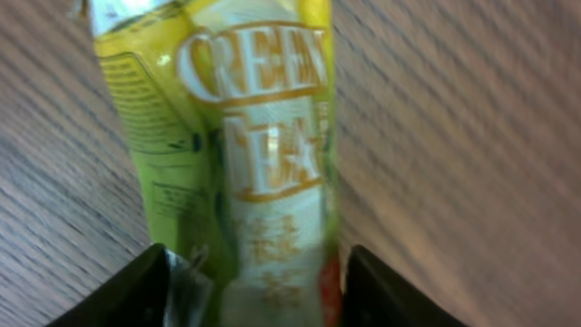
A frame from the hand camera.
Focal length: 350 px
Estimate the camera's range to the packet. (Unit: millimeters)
69 millimeters
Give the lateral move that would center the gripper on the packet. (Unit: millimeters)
9 millimeters to the left
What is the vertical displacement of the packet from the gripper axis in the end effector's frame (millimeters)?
65 millimeters up
